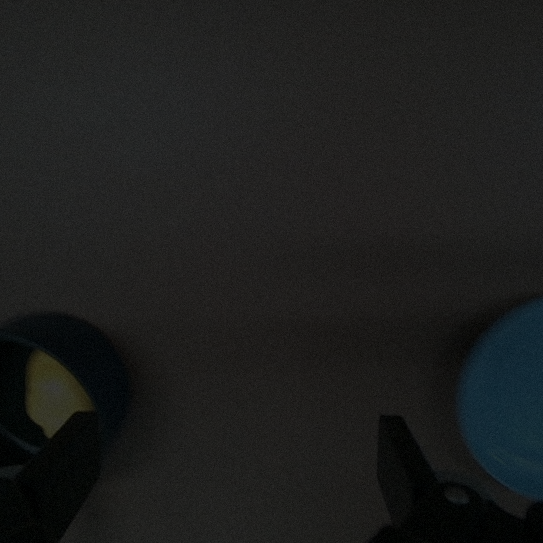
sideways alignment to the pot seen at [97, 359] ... left by 14.4 centimetres
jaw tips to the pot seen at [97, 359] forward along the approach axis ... 25.3 centimetres
